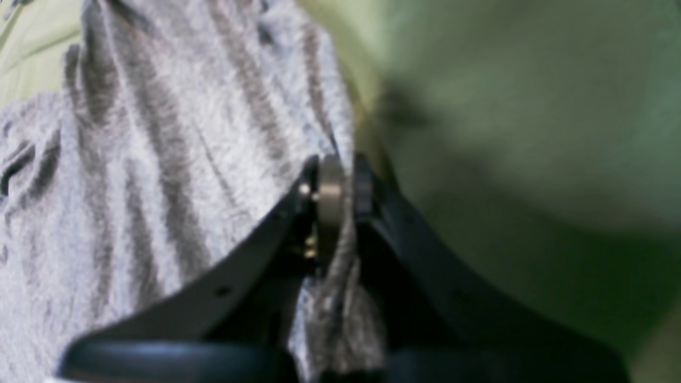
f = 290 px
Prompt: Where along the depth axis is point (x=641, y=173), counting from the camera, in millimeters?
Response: 91mm, roughly.

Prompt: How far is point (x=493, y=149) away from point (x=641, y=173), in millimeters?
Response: 43mm or so.

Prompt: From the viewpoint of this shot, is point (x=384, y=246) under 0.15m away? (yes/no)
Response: Yes

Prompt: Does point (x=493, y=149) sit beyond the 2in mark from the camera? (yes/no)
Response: Yes

